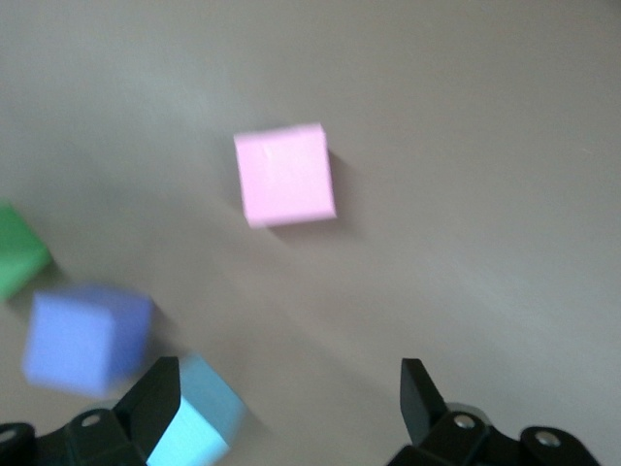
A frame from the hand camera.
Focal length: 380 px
The TCP reaches the pink cube seen at (283, 177) after a tool-frame translation of 1.1 centimeters left, 9.5 centimeters up and 11.3 centimeters forward.
